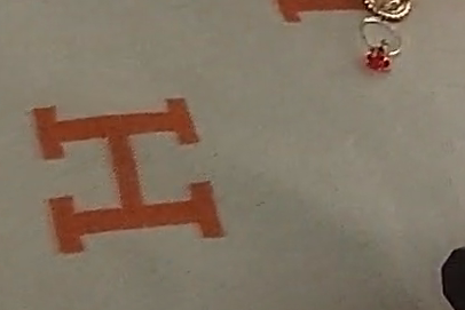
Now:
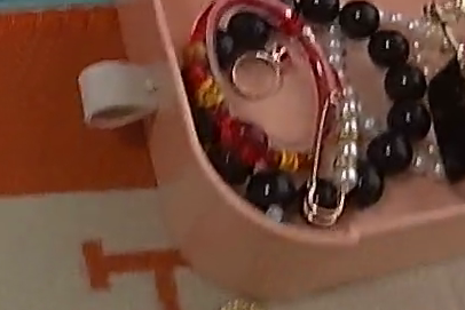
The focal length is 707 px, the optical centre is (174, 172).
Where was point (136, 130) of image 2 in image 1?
out of view
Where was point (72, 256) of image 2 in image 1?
out of view
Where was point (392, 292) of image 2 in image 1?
out of view
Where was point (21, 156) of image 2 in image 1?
out of view
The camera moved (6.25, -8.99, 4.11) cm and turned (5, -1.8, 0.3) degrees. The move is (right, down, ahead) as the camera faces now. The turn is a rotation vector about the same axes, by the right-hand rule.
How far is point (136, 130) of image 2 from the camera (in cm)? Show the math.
In image 1: out of view, so can't triangulate
Depth: about 23.4 cm
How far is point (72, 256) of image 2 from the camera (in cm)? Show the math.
In image 1: out of view, so can't triangulate
Depth: about 21.0 cm
